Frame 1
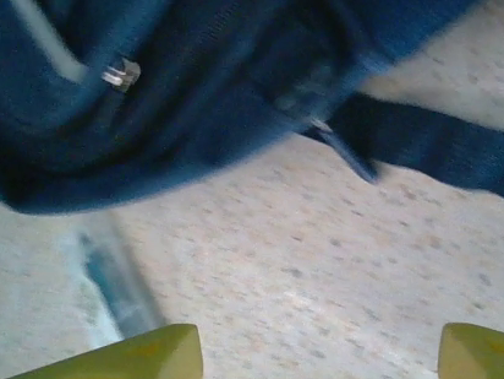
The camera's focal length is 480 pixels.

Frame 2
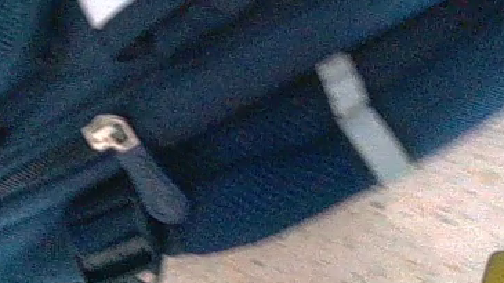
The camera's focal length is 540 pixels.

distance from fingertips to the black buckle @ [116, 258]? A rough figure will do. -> 10 cm
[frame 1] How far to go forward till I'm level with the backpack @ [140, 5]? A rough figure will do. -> 11 cm
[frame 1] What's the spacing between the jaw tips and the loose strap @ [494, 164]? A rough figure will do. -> 11 cm
